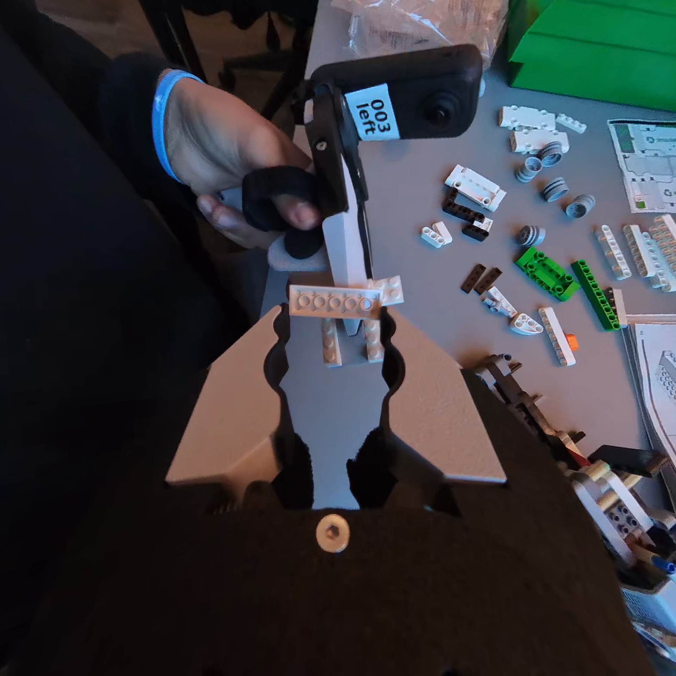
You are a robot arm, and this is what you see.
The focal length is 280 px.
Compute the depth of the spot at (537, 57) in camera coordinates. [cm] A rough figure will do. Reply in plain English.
From where the picture was taken, the spot at (537, 57) is about 29 cm away.
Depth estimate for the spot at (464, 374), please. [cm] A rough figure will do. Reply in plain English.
Relative to the camera, the spot at (464, 374) sits at a depth of 9 cm.
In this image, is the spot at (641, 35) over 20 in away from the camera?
No.
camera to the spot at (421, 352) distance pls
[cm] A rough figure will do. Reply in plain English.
Relative to the camera, the spot at (421, 352) sits at a depth of 10 cm.
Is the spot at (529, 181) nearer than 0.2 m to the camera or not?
No.
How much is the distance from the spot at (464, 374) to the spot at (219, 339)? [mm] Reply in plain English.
A straight line from the spot at (464, 374) to the spot at (219, 339) would be 229 mm long.
